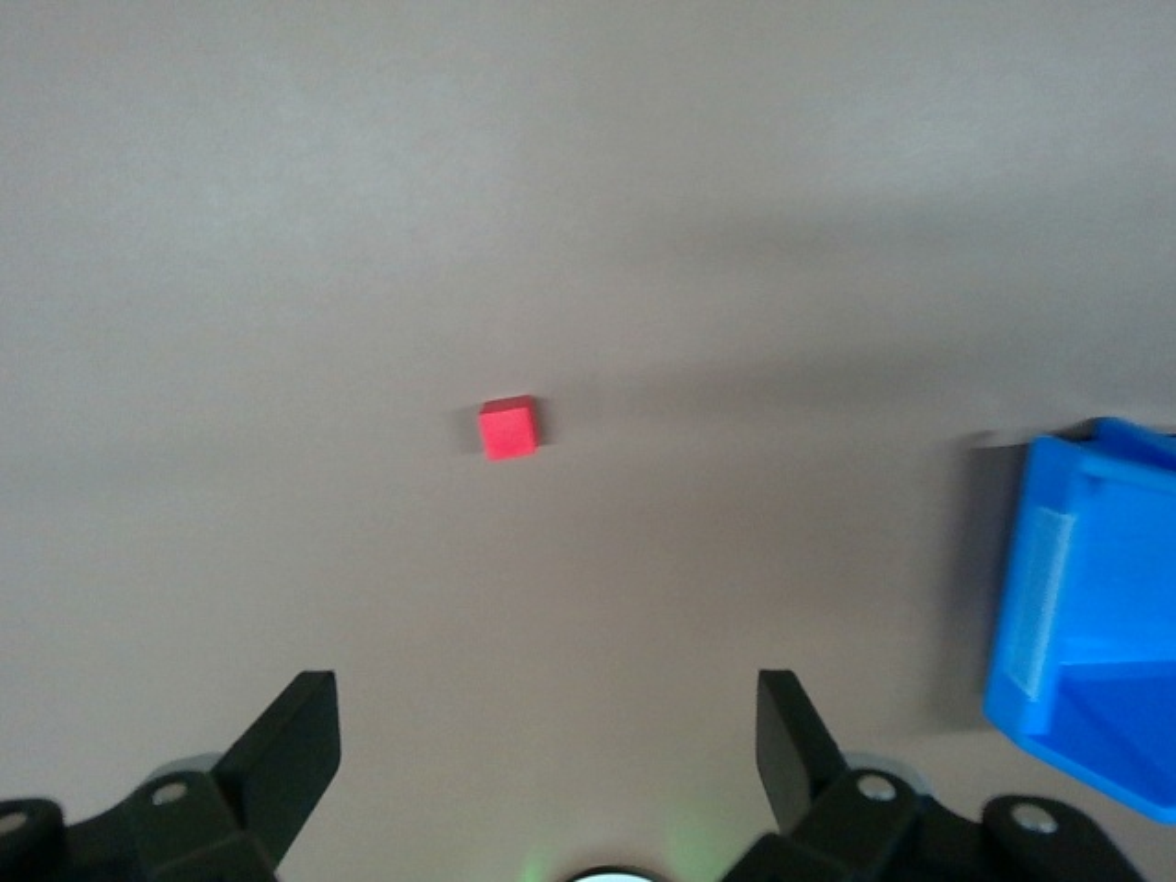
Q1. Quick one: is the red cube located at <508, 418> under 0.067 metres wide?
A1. Yes

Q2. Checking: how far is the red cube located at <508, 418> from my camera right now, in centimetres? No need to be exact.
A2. 50

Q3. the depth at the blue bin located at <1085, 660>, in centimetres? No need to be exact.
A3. 59

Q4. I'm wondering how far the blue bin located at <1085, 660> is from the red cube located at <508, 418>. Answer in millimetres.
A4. 521

